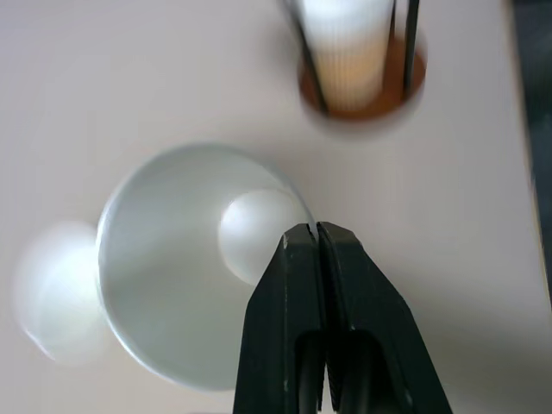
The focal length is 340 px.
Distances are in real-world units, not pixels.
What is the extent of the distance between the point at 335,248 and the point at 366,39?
6.94 inches

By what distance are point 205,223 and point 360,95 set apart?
6.42 inches

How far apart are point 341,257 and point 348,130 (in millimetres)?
218

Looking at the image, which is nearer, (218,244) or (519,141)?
(218,244)

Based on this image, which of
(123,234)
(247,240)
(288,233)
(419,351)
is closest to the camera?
(419,351)

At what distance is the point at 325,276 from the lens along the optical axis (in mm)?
74

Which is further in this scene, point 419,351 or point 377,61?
point 377,61

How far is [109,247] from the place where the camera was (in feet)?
0.365

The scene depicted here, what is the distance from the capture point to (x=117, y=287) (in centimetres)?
11.1

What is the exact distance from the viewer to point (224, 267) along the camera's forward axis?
166 millimetres

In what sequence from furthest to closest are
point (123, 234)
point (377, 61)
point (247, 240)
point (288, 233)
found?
1. point (377, 61)
2. point (247, 240)
3. point (123, 234)
4. point (288, 233)

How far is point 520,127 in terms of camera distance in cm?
24.2

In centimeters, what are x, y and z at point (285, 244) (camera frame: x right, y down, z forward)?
(0.2, 0.8, 7.8)

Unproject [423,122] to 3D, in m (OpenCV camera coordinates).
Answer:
(0.112, -0.066, 0.258)

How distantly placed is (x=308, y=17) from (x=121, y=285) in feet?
0.555

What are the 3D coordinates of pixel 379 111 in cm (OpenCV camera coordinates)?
(8.1, -7.6, 26.5)

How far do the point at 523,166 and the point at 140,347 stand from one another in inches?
10.41

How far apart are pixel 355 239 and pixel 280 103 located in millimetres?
236

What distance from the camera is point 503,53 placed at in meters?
0.254

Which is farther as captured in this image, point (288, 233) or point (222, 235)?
point (222, 235)

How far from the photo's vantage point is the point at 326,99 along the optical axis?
25.6cm

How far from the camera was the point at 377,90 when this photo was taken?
255 mm

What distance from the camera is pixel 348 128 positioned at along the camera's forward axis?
10.75 inches
